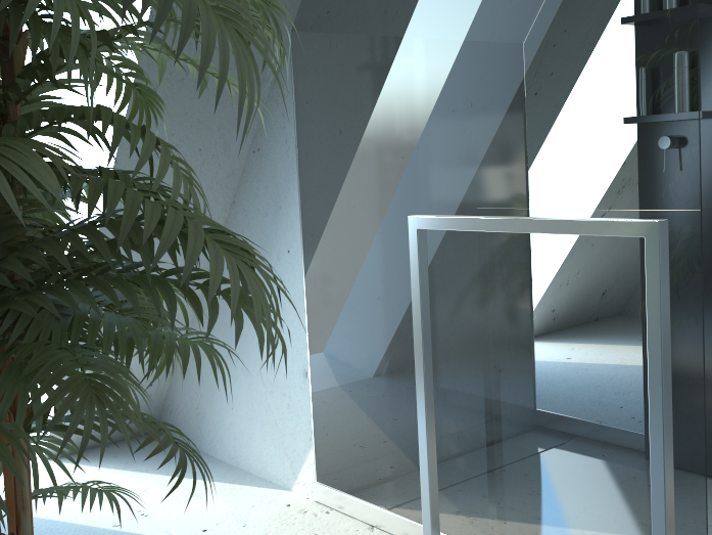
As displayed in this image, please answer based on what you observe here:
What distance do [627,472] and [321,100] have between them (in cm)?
123

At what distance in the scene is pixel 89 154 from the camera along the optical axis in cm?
260

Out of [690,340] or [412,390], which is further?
[412,390]

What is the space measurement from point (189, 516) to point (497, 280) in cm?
120

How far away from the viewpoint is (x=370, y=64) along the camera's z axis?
2283 mm

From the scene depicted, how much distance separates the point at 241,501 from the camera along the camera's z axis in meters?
2.71

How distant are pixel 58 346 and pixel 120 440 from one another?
2486 millimetres

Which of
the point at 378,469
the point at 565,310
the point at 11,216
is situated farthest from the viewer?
the point at 378,469

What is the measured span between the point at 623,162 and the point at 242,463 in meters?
1.74

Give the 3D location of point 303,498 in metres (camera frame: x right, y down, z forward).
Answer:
(-0.16, 0.69, 2.71)

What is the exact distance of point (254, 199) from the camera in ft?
9.04

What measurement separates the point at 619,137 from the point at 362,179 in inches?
30.5

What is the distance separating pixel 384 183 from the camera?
229 centimetres

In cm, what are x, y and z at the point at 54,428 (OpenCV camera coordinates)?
(-39, 21, 118)

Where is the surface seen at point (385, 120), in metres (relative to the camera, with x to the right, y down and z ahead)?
(0.07, -0.37, 2.26)

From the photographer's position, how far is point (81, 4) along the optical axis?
0.88 metres

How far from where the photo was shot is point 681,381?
172 cm

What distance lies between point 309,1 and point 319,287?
0.79 metres

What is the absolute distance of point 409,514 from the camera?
7.78ft

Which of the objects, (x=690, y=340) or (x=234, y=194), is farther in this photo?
(x=234, y=194)

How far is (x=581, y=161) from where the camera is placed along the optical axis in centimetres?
183

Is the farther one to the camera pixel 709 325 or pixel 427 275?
pixel 709 325

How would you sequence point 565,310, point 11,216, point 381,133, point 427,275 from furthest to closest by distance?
1. point 381,133
2. point 427,275
3. point 565,310
4. point 11,216
